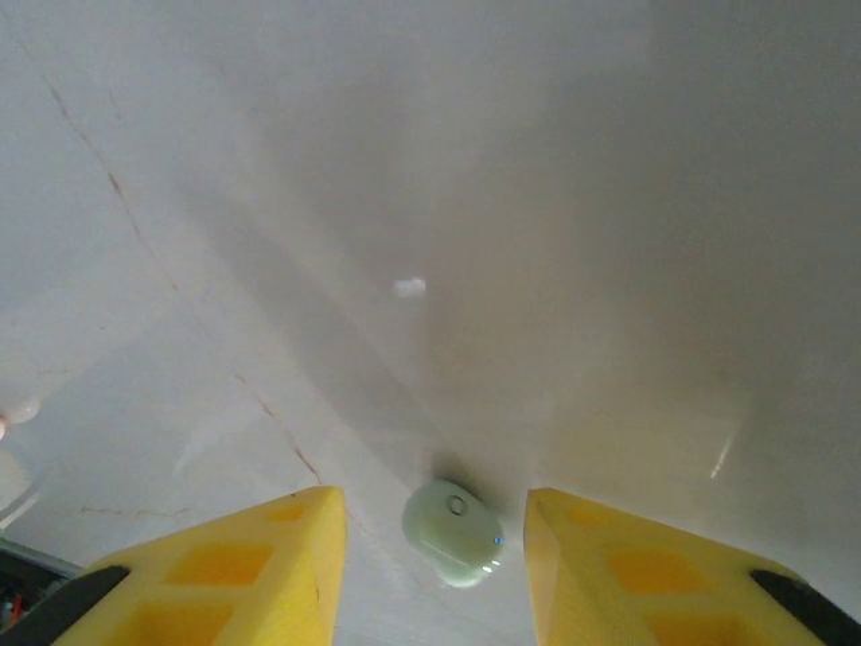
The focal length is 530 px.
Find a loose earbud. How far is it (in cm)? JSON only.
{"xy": [455, 536], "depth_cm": 10.0}
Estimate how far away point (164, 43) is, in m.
0.078
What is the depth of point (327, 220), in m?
0.084
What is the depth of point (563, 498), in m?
0.084
